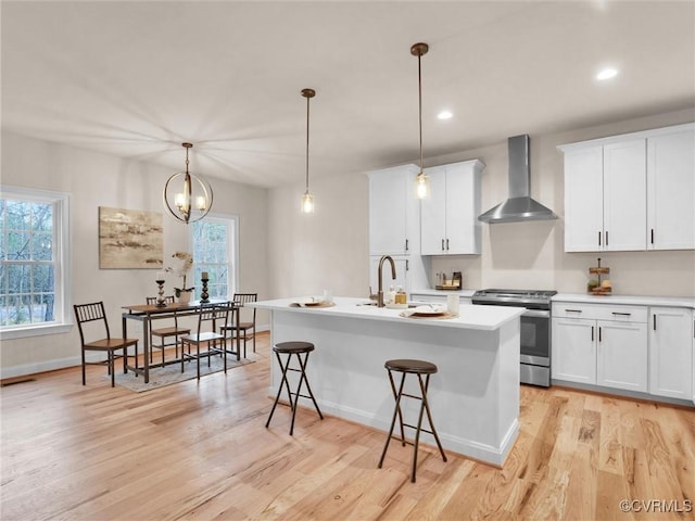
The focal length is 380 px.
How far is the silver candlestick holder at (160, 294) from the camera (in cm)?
471.1
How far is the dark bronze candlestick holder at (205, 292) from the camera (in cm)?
509.8
